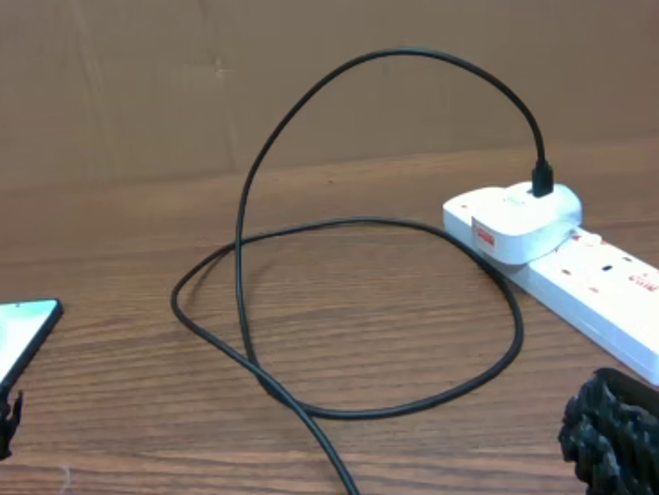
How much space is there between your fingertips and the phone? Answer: around 414 millimetres
